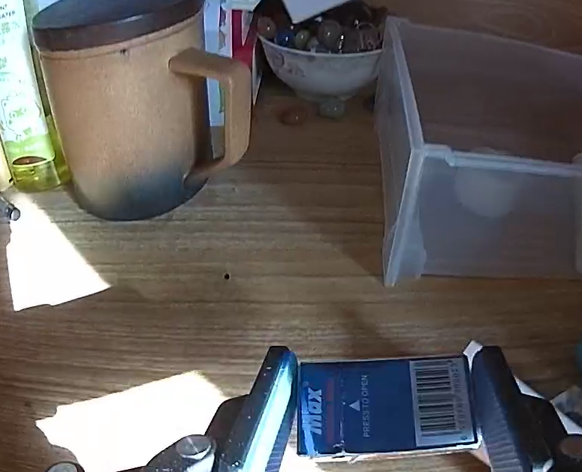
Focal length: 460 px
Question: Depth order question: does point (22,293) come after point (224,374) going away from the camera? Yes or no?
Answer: yes

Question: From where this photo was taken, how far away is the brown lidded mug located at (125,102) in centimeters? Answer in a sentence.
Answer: In camera coordinates, the brown lidded mug located at (125,102) has a depth of 19.6 cm.

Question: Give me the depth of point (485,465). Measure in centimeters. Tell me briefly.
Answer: The distance between the lens and point (485,465) is 15.0 cm.

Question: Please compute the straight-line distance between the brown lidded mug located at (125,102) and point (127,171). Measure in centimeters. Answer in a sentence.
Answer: A straight line from the brown lidded mug located at (125,102) to point (127,171) would be 3.8 cm long.

